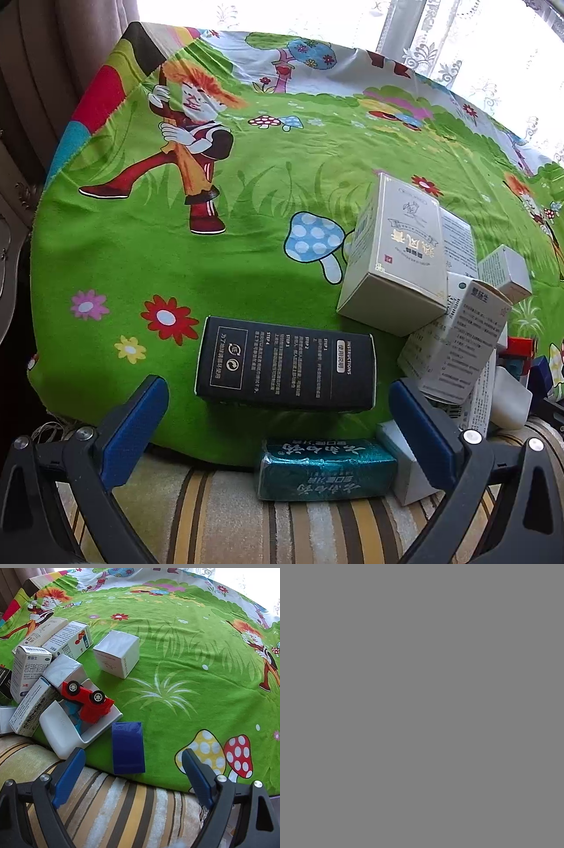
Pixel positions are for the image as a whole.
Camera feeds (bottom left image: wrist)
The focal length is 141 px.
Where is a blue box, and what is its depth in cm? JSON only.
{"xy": [128, 748], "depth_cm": 12.1}
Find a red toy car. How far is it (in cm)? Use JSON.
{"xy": [86, 700], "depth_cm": 12.7}
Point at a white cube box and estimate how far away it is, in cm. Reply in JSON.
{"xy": [118, 653], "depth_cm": 14.1}
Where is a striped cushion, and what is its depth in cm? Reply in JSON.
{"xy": [97, 808], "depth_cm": 9.1}
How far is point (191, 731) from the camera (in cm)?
14.9
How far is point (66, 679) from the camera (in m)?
0.142
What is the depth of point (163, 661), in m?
0.187
